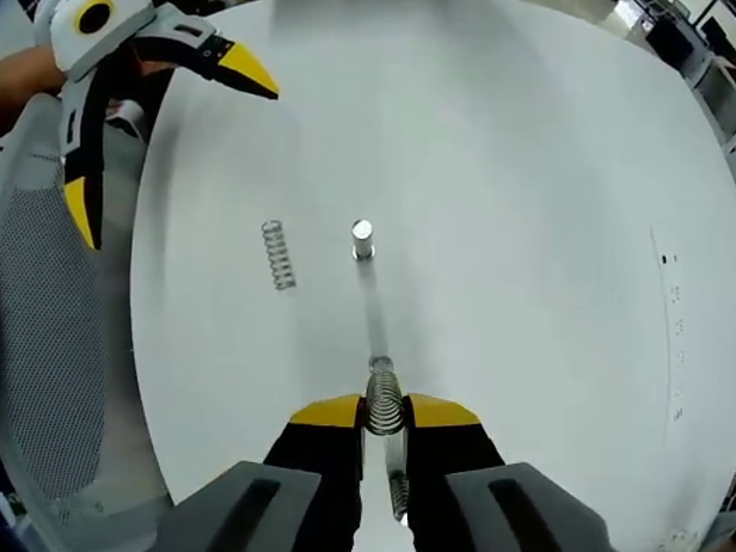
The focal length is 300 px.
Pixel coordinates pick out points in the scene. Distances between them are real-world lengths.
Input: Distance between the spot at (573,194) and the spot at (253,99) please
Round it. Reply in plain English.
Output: My estimate is 34 centimetres.
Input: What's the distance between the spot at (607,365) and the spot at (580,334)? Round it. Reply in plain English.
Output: Roughly 5 centimetres.
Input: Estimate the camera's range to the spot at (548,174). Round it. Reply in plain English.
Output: Approximately 24 centimetres.
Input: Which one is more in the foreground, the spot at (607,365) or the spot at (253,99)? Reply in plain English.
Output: The spot at (607,365) sits closer.
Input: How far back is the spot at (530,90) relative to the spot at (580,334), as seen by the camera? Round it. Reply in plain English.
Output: Roughly 5 centimetres.
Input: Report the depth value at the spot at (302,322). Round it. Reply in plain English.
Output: Estimated at 22 centimetres.
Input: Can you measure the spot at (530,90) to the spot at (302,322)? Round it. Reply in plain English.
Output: Close to 34 centimetres.
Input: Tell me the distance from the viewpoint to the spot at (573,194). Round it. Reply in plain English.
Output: That's 24 centimetres.
